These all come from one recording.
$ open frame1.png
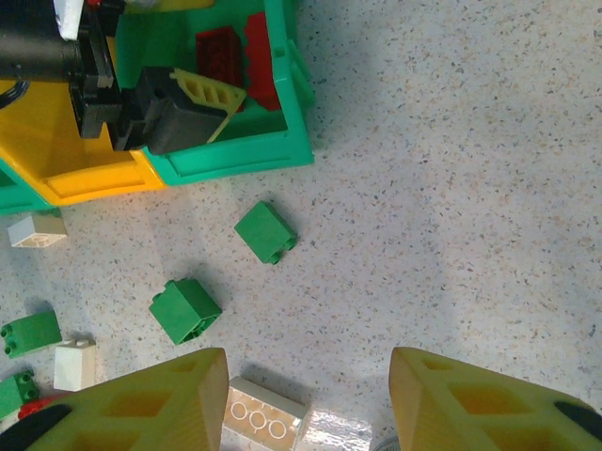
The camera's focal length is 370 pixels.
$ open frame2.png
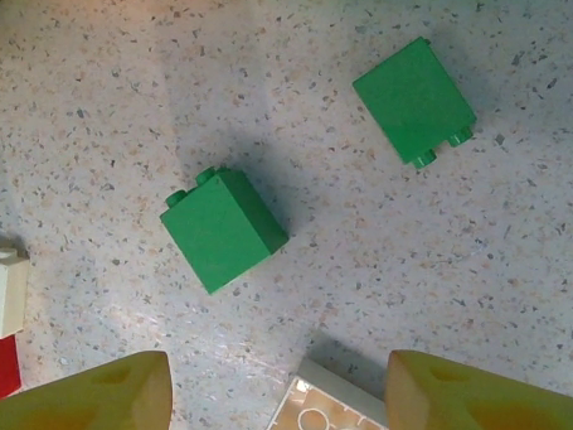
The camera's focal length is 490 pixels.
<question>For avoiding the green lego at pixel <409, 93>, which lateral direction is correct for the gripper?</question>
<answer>Left</answer>
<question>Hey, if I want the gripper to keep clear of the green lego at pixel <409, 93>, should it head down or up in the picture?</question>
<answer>Down</answer>
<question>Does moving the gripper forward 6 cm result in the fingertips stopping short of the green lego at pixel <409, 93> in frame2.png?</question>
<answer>Yes</answer>
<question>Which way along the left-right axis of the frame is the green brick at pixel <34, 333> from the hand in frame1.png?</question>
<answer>Left</answer>
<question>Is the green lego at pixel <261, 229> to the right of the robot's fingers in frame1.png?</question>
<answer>No</answer>
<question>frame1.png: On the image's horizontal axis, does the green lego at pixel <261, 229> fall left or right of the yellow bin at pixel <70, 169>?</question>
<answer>Right</answer>
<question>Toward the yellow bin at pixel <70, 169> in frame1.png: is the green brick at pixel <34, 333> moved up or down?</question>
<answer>Up</answer>
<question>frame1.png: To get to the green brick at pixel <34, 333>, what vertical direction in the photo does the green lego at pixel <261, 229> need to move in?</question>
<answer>Down</answer>
